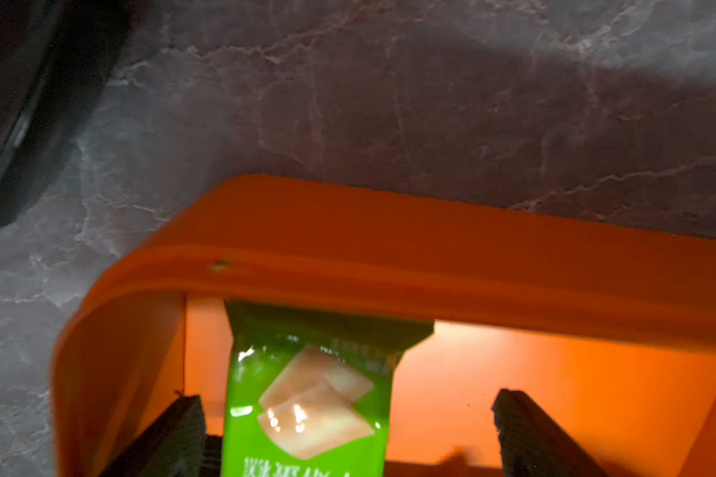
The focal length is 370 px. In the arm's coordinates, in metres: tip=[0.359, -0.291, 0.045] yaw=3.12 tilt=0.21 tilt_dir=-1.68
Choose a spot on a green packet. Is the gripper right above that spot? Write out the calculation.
Green packet: pixel (306, 433)
Where the gripper would land: (351, 412)
Error right in the picture ≈ -0.011 m
Error up in the picture ≈ -0.003 m
Picture right, in the arm's axes = (cos(yaw), sin(yaw)) = (cos(3.12), sin(3.12)) = (-1.000, 0.022)
Picture up, in the arm's axes = (-sin(yaw), cos(yaw)) = (-0.022, -1.000)
Move = error right × picture right + error up × picture up = -0.011 × (-1.000, 0.022) + (-0.003) × (-0.022, -1.000) = (0.011, 0.003) m
New position = tip + move = (0.359, -0.291) + (0.011, 0.003) = (0.370, -0.288) m
Distance to move = √(0.011² + 0.003²) = 0.011 m
Lined up (within 0.02 m)? 0.011 < 0.02, so yes
